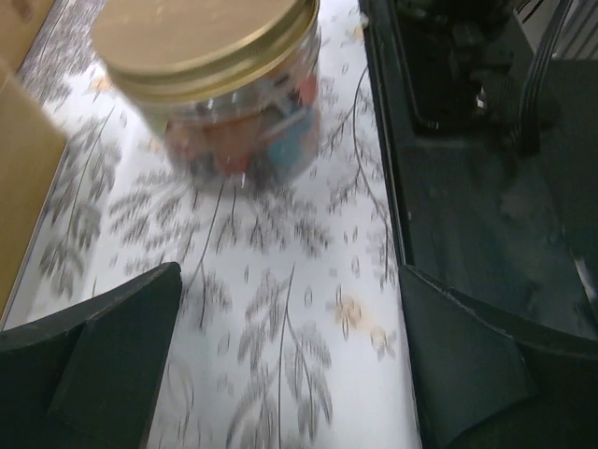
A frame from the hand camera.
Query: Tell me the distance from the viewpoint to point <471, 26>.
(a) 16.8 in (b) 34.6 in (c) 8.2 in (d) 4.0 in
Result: (c)
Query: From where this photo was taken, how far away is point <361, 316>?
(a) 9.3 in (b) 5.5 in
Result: (b)
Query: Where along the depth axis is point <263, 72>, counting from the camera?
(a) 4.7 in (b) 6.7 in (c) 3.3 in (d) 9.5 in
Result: (a)
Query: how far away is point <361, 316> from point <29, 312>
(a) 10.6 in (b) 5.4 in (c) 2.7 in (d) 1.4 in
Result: (b)
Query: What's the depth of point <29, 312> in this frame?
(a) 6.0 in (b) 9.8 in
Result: (a)
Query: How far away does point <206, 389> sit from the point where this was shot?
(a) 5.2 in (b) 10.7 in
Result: (a)
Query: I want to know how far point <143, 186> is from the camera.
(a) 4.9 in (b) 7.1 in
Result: (b)
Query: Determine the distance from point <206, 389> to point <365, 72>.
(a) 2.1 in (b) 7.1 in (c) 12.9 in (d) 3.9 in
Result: (b)
